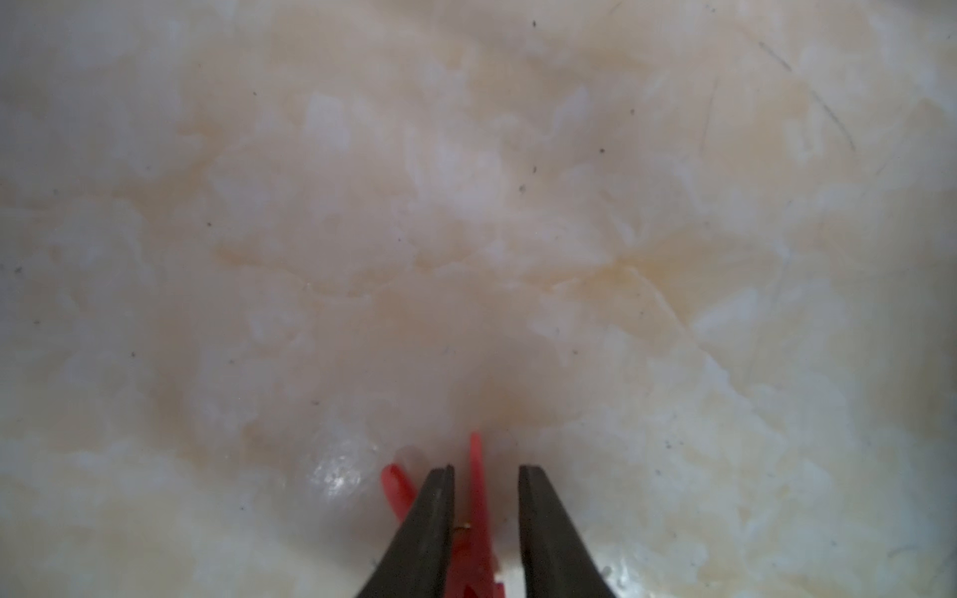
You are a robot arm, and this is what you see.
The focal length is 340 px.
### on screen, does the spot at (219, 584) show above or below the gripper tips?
Below.

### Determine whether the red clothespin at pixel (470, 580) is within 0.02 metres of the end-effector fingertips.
Nope.

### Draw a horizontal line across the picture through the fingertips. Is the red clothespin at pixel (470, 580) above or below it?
Below.

